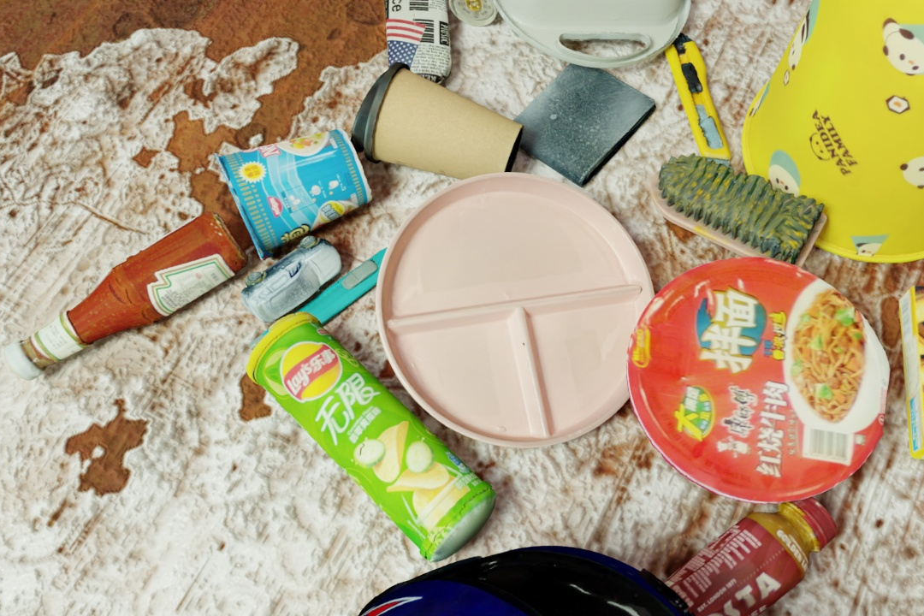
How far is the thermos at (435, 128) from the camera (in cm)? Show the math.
Edges: (364, 97), (510, 170)
Actual span across the view: about 14.7 cm
Span in pixels = sqrt((510 - 364)^2 + (170 - 97)^2) = 163 px
Focal length: about 790 px
Depth = focal length * actual span / span in pixels = 790 * 14.7 / 163 = 71.2 cm
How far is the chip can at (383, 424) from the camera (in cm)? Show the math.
Edges: (268, 330), (473, 536)
Actual span across the view: about 22.4 cm
Span in pixels = sqrt((473 - 268)^2 + (536 - 330)^2) = 291 px
Depth = focal length * actual span / span in pixels = 790 * 22.4 / 291 = 60.8 cm
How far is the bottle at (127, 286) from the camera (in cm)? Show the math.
Edges: (13, 369), (232, 236)
Actual span across the view: about 21.9 cm
Span in pixels = sqrt((232 - 13)^2 + (369 - 236)^2) = 256 px
Depth = focal length * actual span / span in pixels = 790 * 21.9 / 256 = 67.6 cm
